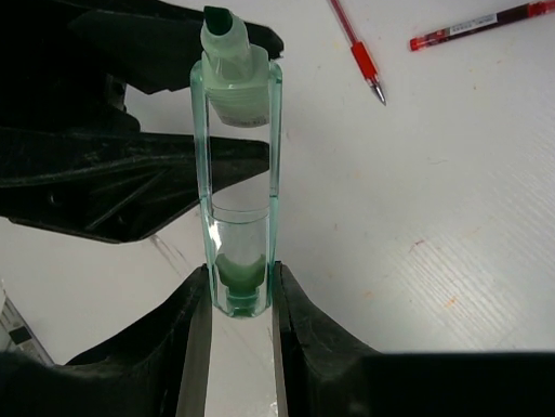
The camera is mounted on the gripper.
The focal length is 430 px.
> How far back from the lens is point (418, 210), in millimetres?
~352 millimetres.
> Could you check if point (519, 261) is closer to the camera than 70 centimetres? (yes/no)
Yes.
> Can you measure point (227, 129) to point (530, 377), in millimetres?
~111 millimetres.
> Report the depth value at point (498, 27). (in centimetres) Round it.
~30 centimetres.
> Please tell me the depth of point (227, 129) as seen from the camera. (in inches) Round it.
~5 inches.
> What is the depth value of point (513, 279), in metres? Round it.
~0.32 metres.
